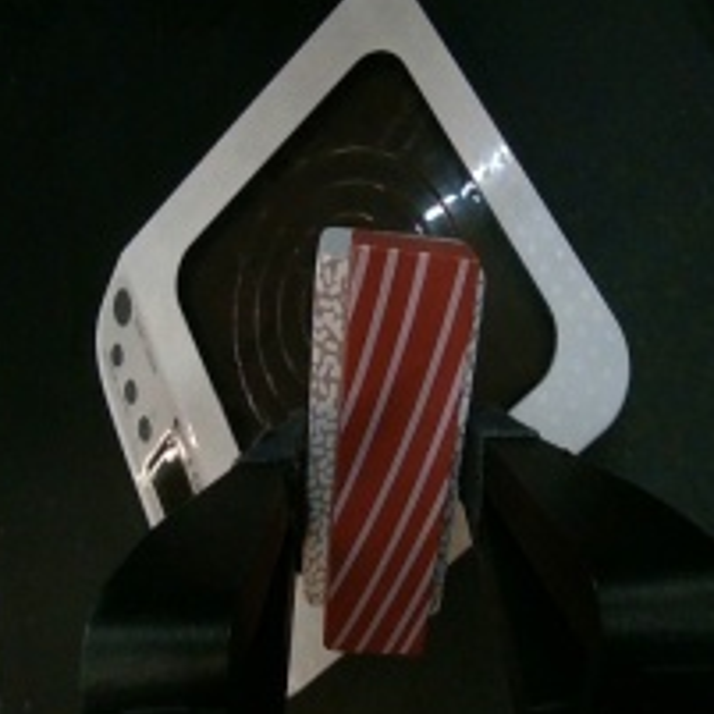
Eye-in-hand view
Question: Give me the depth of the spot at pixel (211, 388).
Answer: I'd say 22.5 cm.

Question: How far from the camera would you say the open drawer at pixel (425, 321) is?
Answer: The camera can't see the open drawer from here.

